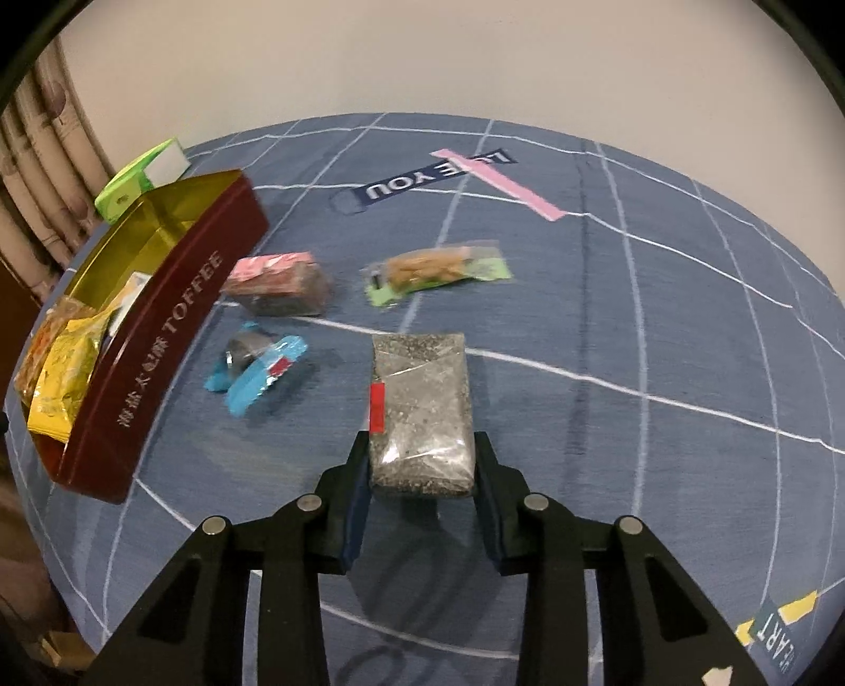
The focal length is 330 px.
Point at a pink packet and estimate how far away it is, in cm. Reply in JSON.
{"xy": [280, 283], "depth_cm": 14.0}
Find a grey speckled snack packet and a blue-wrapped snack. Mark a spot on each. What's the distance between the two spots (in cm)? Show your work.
Grey speckled snack packet: at (423, 401), depth ~ 11.0 cm
Blue-wrapped snack: at (259, 370), depth ~ 12.3 cm
Gap across the image ~ 6.8 cm
Depth gap = 12.3 - 11.0 = 1.3 cm
Straight-line distance = sqrt(gap across the image**2 + depth gap**2) = sqrt(6.8**2 + 1.3**2) = 6.9 cm
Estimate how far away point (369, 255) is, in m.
0.18
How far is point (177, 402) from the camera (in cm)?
14.6
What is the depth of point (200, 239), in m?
0.15
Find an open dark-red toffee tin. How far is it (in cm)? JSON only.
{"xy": [175, 338], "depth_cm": 15.2}
